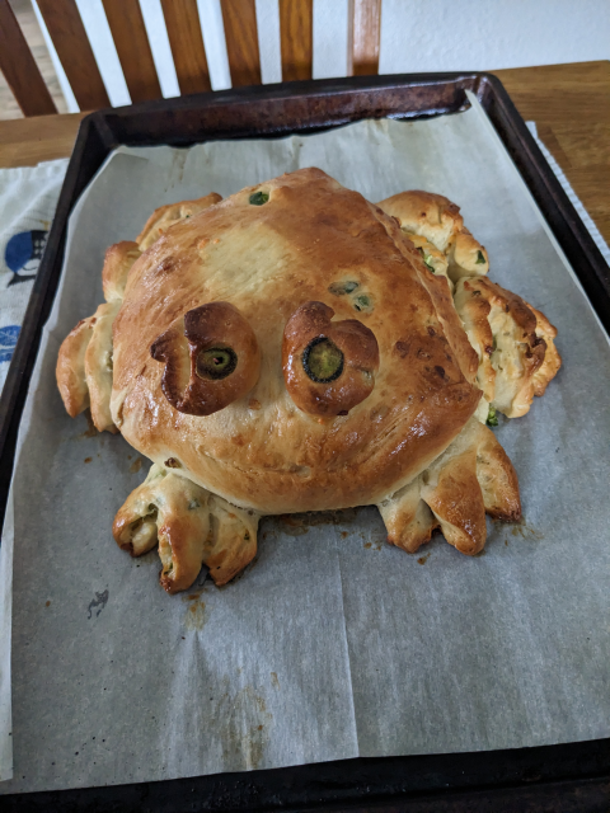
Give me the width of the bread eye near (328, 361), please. 4.4 centimeters
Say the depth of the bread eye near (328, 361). 33.2 centimeters
